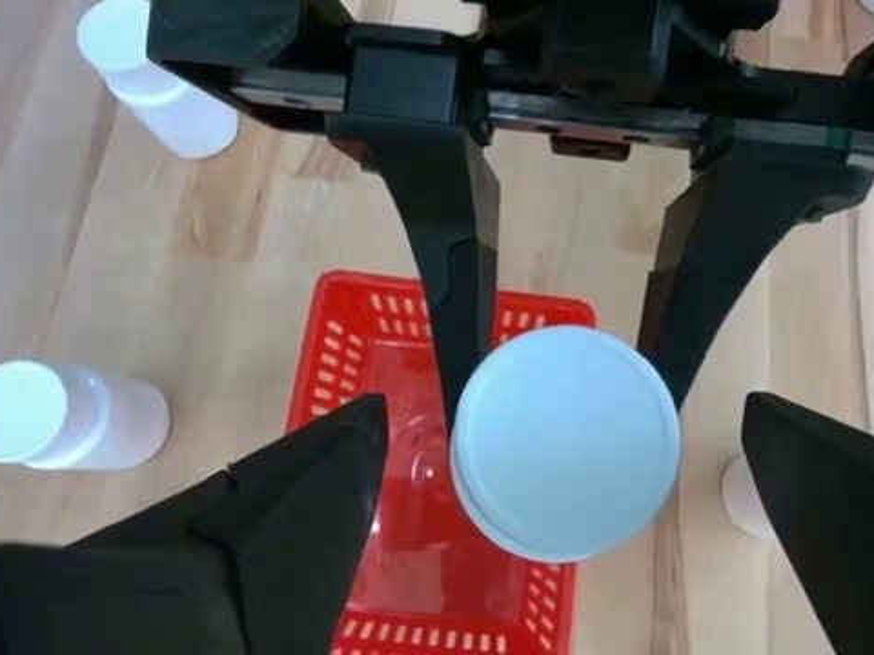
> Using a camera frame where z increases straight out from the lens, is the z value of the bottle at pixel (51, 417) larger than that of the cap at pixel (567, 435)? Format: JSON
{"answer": "yes"}
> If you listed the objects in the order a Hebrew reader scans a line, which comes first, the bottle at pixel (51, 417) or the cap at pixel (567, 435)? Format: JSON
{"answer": "the cap"}
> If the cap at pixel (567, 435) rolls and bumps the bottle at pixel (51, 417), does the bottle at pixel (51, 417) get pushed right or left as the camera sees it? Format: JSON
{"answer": "left"}
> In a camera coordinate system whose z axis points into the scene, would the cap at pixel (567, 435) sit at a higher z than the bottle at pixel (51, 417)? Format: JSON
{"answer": "no"}
